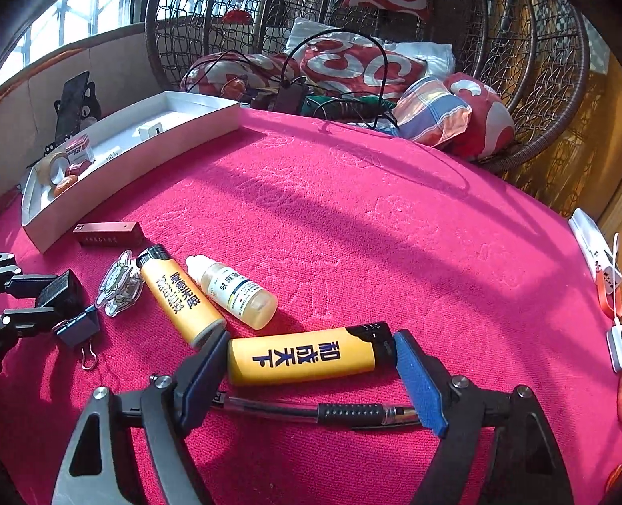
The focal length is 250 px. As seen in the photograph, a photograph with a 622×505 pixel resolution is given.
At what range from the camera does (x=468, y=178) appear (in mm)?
266

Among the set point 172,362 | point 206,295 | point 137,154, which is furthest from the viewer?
point 137,154

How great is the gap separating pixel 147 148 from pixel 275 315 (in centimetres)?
22.1

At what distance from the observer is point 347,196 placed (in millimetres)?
206

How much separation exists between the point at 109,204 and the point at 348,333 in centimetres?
25.2

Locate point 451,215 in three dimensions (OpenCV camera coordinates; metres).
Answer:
(0.132, -0.036, 0.204)

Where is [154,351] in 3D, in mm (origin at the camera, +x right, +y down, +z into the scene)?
(-86, 53, 107)

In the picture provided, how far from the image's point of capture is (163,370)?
0.101 meters

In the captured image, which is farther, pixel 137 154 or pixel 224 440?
pixel 137 154

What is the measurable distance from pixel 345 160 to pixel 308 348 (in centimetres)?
20.7

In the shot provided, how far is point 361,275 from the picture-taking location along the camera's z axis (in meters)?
0.151

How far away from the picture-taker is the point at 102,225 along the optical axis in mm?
143

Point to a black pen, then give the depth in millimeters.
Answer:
(307, 411), 91 millimeters

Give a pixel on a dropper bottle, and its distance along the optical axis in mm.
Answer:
(235, 293), 115 mm

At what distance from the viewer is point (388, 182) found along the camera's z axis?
0.750 feet

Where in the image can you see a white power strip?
[595,243]

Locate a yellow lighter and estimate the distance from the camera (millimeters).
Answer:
[307, 357], 102 millimeters

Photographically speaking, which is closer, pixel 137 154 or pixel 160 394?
pixel 160 394

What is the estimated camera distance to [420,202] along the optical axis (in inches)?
8.31

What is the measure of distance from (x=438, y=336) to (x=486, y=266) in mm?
89

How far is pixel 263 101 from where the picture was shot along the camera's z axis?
0.376 m
